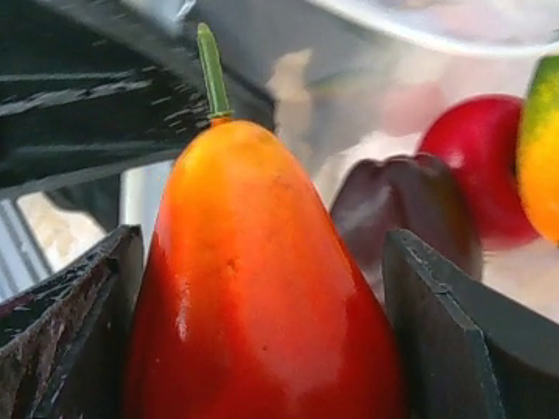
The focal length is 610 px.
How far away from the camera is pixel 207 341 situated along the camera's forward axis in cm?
10.2

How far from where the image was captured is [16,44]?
13.2cm

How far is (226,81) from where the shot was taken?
0.477 feet

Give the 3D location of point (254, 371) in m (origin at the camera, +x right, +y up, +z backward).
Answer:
(-0.004, -0.026, -0.100)

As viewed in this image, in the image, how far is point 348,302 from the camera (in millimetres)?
110

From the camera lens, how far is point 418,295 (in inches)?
4.64

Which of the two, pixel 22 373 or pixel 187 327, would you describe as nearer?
pixel 22 373

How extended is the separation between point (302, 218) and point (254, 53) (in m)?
0.06

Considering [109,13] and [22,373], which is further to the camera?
[109,13]

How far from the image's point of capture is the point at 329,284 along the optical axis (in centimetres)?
10.9

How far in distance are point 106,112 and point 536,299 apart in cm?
27.1

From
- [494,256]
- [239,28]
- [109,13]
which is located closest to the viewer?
[109,13]

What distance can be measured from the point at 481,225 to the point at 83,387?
0.22m

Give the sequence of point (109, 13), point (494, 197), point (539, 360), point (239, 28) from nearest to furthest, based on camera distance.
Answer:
point (539, 360), point (109, 13), point (239, 28), point (494, 197)

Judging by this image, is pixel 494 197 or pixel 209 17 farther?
pixel 494 197

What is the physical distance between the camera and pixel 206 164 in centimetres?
11.9

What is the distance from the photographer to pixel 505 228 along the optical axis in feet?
0.91

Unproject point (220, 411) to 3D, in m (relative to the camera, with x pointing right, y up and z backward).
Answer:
(-0.009, -0.032, -0.099)

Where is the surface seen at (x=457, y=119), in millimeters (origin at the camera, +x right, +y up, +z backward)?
(84, 43, -285)

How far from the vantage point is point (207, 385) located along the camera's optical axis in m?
0.10

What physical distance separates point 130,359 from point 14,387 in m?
0.04

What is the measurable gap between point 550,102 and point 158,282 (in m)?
0.19

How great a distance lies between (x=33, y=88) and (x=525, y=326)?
0.12 meters
